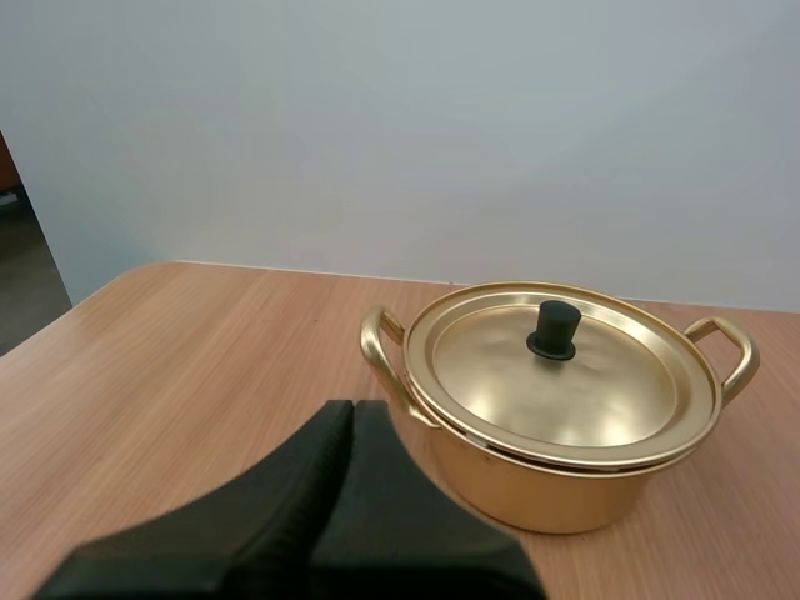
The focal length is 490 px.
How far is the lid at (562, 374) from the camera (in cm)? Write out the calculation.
Actual size ≈ 16.4 cm
Endpoints: (405, 347), (720, 402)
Size in the image = √((720 − 405)² + (402 − 347)²) = 320 px
Distance = focal length × actual size / size in the image = 490 × 16.4 / 320 = 25.1 cm
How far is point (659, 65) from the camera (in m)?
0.39
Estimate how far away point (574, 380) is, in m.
0.25
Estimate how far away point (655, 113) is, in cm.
40.4
